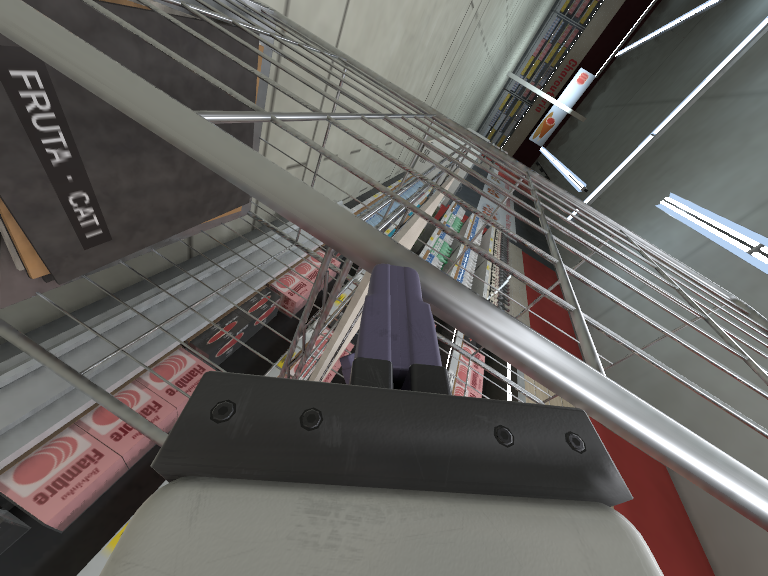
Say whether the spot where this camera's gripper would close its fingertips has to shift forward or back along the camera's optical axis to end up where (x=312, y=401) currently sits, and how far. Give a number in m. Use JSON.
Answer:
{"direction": "back", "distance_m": 0.071}

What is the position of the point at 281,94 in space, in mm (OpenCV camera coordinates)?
(-452, -854, 1209)

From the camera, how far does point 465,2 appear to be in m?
2.518

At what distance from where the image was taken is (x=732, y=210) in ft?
9.942

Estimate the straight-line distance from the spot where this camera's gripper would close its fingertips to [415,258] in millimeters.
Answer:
30

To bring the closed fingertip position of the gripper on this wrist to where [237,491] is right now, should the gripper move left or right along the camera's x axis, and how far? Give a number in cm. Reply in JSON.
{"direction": "left", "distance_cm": 2.8}

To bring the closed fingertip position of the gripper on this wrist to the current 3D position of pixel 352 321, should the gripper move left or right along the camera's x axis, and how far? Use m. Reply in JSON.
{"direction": "left", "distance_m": 0.049}

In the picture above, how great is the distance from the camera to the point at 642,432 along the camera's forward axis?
0.141 meters

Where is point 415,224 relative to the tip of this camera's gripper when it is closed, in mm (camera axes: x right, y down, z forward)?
(44, -98, 275)

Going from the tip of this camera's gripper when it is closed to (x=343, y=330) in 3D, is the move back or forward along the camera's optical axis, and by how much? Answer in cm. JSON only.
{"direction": "forward", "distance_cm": 22.2}

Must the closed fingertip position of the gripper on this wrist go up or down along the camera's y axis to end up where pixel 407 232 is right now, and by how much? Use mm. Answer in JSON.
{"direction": "up", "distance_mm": 76}

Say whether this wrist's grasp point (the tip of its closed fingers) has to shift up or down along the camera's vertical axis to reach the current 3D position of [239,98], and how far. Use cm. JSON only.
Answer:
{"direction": "up", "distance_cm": 16.3}

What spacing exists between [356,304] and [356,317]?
133 mm

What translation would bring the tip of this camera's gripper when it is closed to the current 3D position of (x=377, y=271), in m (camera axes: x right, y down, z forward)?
(-0.005, -0.011, -0.019)

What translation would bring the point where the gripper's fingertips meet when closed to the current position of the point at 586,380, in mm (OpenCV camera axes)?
(102, 44, 10)

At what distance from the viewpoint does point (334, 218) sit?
146 mm

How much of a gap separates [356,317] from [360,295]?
0.145m

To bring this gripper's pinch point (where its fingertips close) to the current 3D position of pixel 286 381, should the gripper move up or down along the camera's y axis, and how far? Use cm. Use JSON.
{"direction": "down", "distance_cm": 1.7}

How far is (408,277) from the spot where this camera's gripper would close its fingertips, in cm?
2.2

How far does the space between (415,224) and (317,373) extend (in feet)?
0.861
